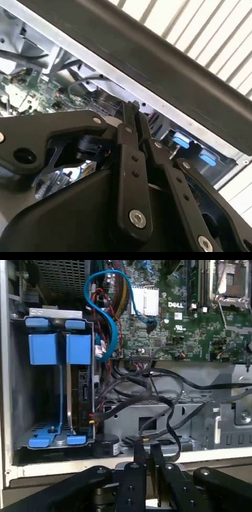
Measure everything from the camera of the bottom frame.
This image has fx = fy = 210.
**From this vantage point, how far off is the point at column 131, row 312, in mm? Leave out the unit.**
316

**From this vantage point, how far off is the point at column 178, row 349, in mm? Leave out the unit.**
332

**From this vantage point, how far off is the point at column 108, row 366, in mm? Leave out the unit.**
310

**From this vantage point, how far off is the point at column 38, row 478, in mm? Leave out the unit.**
166

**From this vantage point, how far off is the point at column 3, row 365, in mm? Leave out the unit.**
159

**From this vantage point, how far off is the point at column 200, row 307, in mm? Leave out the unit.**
330

